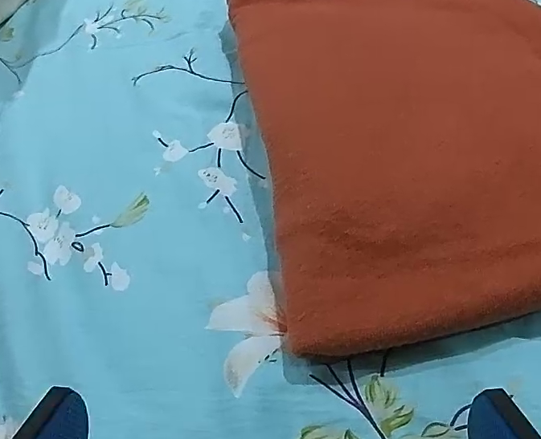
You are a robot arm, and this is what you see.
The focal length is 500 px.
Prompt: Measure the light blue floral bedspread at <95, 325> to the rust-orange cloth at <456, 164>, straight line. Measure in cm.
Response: 19.0 cm.

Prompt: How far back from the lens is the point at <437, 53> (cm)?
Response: 28.9 cm.

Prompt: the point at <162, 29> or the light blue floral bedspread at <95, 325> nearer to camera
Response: The light blue floral bedspread at <95, 325>.

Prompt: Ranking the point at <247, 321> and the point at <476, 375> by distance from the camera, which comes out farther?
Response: The point at <247, 321>.

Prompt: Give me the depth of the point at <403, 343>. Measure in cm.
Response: 18.9 cm.

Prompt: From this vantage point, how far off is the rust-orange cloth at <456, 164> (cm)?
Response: 22.5 cm.

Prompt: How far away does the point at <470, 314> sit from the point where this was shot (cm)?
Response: 18.8 cm.

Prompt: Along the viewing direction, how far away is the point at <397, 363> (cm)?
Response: 19.3 cm.

